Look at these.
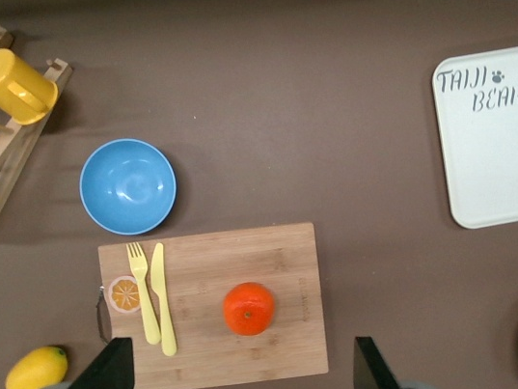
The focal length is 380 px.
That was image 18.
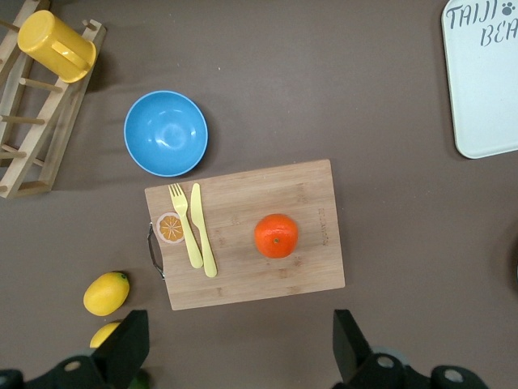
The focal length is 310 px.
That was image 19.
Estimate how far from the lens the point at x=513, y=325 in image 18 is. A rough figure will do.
Approximately 58cm
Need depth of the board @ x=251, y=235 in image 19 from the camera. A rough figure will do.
Approximately 56cm
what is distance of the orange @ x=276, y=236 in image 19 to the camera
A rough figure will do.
Approximately 50cm
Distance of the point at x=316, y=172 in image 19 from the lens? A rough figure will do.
Approximately 54cm
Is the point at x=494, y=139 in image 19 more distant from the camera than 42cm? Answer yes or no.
Yes
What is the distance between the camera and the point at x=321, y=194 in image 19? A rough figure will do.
Approximately 55cm
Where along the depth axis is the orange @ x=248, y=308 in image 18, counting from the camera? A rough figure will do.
Approximately 51cm
